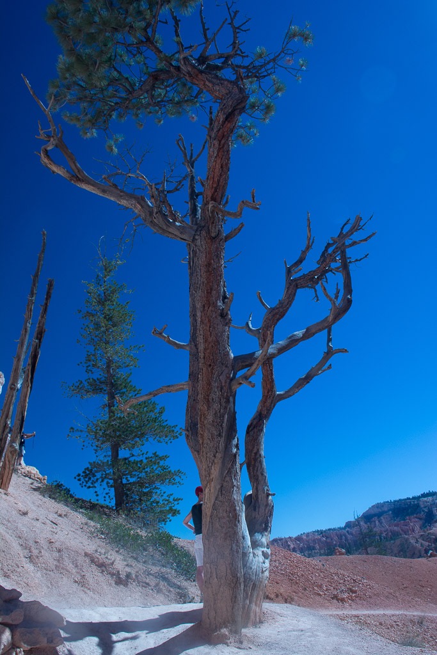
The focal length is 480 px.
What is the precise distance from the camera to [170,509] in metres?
12.6

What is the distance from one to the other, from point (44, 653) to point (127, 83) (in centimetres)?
818

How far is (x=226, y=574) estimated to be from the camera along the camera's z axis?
5375 mm

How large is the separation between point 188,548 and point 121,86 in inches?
429

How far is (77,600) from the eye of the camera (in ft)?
23.5

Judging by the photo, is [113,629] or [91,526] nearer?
[113,629]

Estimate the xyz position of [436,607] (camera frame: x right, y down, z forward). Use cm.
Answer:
(376, 484, 830)

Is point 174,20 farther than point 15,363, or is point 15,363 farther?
point 15,363

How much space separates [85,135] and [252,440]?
6.02m

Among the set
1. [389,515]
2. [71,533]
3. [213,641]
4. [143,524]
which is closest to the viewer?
[213,641]

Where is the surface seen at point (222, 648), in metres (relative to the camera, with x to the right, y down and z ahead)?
(0.05, 3.26, 4.86)

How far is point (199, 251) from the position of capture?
6672mm

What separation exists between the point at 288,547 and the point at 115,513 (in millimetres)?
16842

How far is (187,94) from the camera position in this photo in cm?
881

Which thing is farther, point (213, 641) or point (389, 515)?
point (389, 515)

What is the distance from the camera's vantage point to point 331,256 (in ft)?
25.5

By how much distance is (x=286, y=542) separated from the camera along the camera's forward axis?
93.7 ft

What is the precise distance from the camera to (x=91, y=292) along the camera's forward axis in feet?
47.9

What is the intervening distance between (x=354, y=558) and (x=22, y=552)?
7.58 metres

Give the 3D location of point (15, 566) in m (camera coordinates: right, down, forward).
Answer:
(-3.02, 3.56, 7.15)

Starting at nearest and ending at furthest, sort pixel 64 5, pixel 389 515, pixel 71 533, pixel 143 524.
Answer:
pixel 64 5, pixel 71 533, pixel 143 524, pixel 389 515

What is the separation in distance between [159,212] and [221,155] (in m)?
1.17

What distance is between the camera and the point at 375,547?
17562 mm
